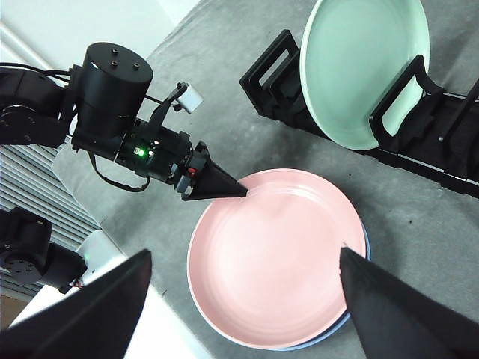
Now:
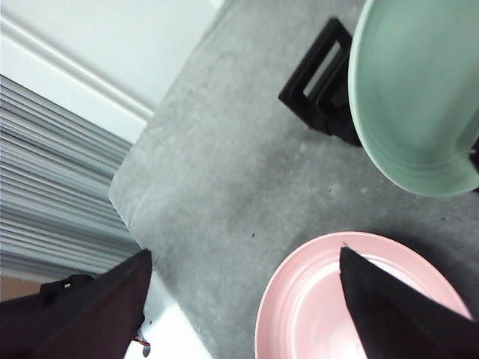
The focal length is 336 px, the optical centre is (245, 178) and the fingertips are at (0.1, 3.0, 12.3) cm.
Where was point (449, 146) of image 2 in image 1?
[359, 120]
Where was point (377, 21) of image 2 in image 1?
[321, 20]
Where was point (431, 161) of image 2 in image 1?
[347, 127]
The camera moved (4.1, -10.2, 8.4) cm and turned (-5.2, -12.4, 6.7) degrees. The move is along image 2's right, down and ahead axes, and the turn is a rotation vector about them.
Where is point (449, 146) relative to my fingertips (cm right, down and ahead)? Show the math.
In image 1: (359, 120)
Lens distortion: small
Without the rotation = (359, 120) rotated by (5.2, 12.4, -6.7) degrees = (441, 61)
Disparity in y = 61 - 146 = -85 px
Pixels from centre = 61 - 178 = -117 px
Depth = (focal length * move down - pixels from centre * move ahead) / disparity = (336 * (-10.2) - (-117) * 8.4) / (-85) = (-3427.2 - (-982.8)) / (-85) = -2444.4 / (-85) = 28.8 cm
Right of the camera ~ 17.3 cm
Down from the camera ~ -2.7 cm
From the fingertips = (right, down, depth) - fingertips = (17.3, -2.7, 28.8) - (0.1, 3.0, 12.3) = (17.2, -5.7, 16.5) cm
Between the fingers? no
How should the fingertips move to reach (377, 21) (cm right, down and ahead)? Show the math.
In image 1: (321, 20)
Lens distortion: small
Without the rotation = (321, 20) rotated by (5.2, 12.4, -6.7) degrees = (385, -46)
Disparity in y = -46 - 21 = -67 px
Pixels from centre = -46 - 178 = -224 px
Depth = (focal length * move down - pixels from centre * move ahead) / disparity = (336 * (-10.2) - (-224) * 8.4) / (-67) = (-3427.2 - (-1881.6)) / (-67) = -1545.6 / (-67) = 23.1 cm
Right of the camera = (x - centre x) * depth / focal length = (377 - 245) * 23.1 / 336 = 9.1 cm
Down from the camera = (y - centre y) * depth / focal length = (21 - 178) * 23.1 / 336 = -10.8 cm
From the fingertips = (right, down, depth) - fingertips = (9.1, -10.8, 23.1) - (0.1, 3.0, 12.3) = (9.0, -13.8, 10.8) cm
Between the fingers? no
